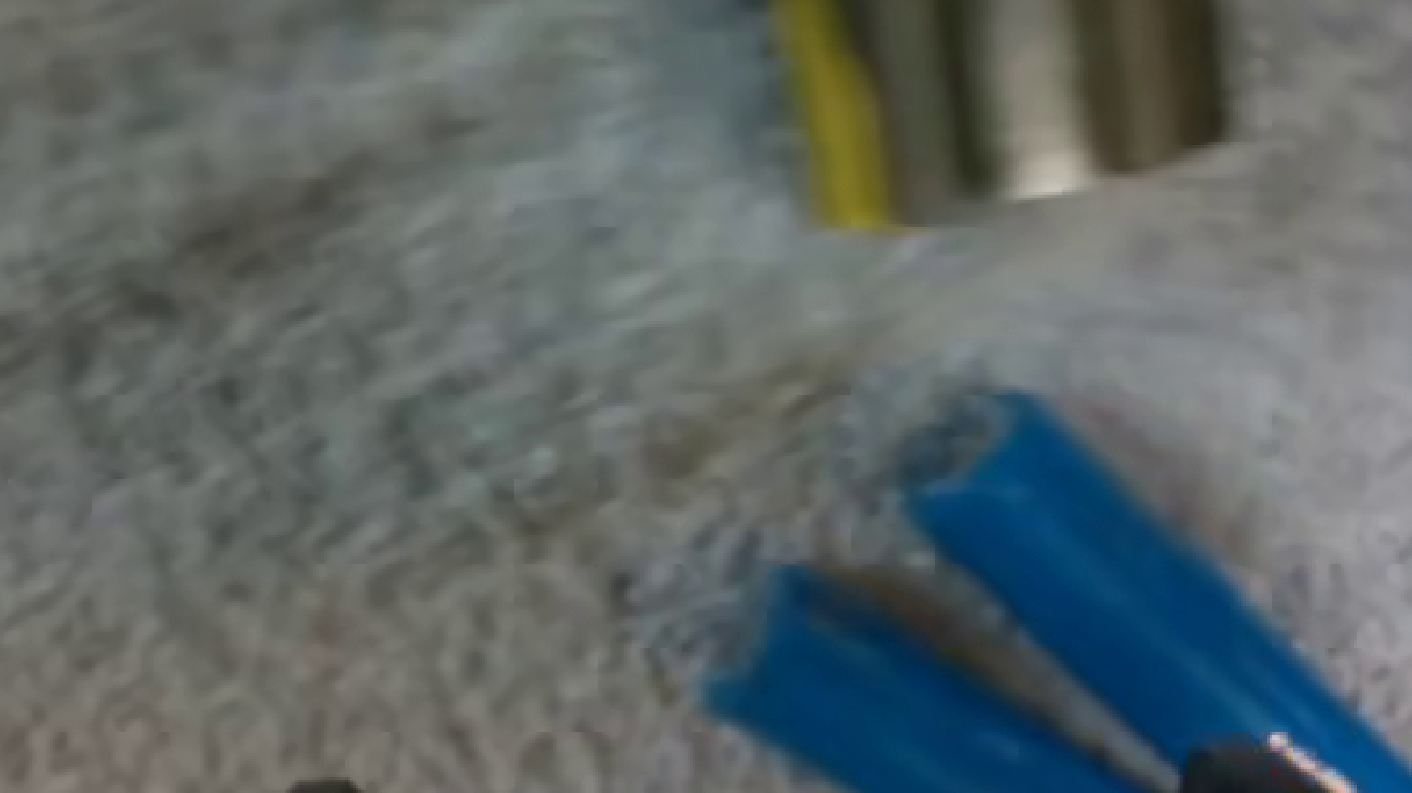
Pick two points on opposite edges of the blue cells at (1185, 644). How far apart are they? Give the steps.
Physical size ≈ 1.9 cm
Edges: (1119, 715), (1237, 590)
Size in pixels = √((1237 − 1119)² + (715 − 590)²) = 172 px
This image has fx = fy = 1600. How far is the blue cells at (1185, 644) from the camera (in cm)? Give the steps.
Depth = focal length × physical size / size in pixels = 1600 × 1.9 / 172 = 17.7 cm
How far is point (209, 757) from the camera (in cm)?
18.1
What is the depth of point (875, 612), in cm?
18.0
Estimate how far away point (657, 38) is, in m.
0.165
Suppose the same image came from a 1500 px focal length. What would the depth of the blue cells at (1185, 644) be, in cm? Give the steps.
Depth = focal length × physical size / size in pixels = 1500 × 1.9 / 172 = 16.6 cm
